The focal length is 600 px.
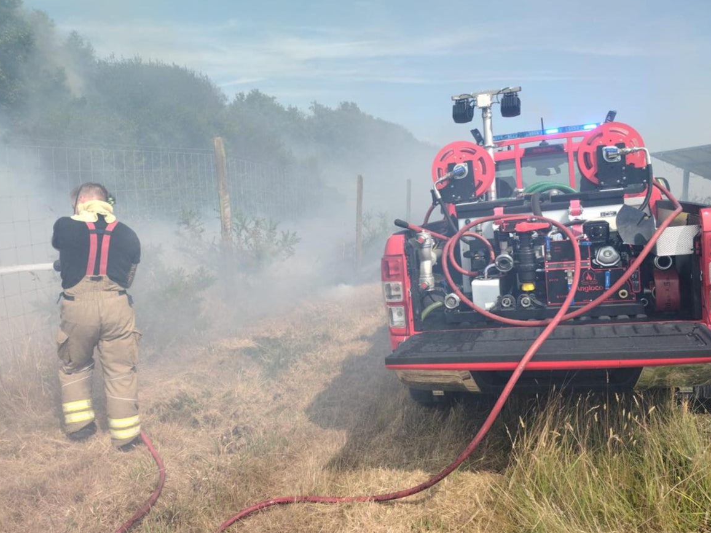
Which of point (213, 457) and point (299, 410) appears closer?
point (213, 457)

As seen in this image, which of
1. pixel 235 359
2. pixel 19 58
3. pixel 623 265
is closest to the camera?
pixel 623 265

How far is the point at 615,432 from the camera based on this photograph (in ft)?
11.2

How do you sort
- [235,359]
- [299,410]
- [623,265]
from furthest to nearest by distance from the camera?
[235,359] > [299,410] > [623,265]

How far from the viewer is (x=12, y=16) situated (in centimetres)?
2035

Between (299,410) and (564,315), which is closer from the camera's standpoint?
(564,315)

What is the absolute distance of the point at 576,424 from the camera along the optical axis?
3252 millimetres

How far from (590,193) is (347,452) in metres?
2.38

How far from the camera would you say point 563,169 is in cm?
598

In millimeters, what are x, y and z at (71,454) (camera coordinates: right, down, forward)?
(-1972, 1311, 4234)

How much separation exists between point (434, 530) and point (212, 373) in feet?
11.4

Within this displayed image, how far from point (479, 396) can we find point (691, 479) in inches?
71.9

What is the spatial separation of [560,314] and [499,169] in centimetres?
316

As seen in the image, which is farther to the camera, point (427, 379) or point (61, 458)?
point (61, 458)

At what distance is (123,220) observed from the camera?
1012 centimetres

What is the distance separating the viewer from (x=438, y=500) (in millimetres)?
3129

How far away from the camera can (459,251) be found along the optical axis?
4388mm

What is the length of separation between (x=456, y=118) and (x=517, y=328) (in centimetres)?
286

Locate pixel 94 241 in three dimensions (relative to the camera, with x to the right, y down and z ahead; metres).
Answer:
(-1.89, -0.18, 4.45)

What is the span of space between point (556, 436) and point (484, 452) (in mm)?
450

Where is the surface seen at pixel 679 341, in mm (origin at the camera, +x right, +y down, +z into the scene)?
(1627, 378, 2938)

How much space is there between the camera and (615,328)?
10.9ft

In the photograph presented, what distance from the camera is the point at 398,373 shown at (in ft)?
11.0
